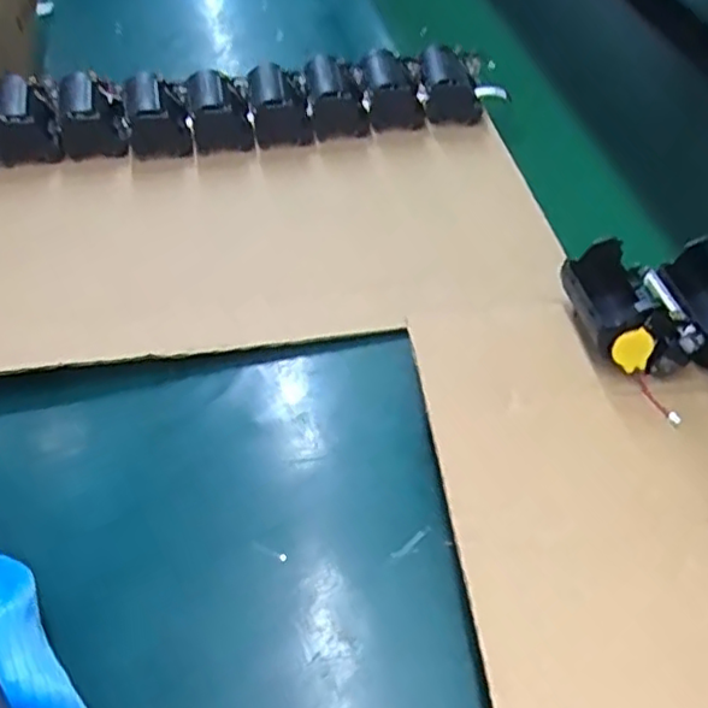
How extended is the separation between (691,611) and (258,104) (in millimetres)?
438

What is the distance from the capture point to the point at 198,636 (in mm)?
365

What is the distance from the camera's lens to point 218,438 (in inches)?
16.62

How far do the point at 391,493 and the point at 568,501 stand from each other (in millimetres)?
97

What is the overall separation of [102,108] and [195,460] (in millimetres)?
280

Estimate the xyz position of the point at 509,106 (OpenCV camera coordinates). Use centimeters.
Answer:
(12.6, -20.1, 59.0)

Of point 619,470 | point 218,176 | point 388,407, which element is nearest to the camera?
point 619,470

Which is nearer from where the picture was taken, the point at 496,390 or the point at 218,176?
the point at 496,390

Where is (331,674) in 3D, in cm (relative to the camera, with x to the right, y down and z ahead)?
(-1.0, 14.8, 33.6)

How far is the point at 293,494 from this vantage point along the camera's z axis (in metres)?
0.397

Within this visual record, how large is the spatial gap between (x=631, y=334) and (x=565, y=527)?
10.1cm

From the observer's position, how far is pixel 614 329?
351 millimetres

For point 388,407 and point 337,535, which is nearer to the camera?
point 337,535

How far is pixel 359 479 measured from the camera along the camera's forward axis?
1.293ft

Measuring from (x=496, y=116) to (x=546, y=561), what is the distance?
0.393 m

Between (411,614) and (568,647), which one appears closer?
(568,647)

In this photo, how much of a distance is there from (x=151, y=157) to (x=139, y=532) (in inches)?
11.57

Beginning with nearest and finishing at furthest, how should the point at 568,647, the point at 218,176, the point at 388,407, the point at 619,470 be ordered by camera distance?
1. the point at 568,647
2. the point at 619,470
3. the point at 388,407
4. the point at 218,176

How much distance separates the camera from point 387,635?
340 mm

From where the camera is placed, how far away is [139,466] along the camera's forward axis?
1.360 feet

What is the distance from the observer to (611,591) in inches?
11.74

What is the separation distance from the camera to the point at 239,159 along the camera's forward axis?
22.20 inches

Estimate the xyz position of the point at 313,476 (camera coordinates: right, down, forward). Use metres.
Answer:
(-0.022, 0.067, 0.402)
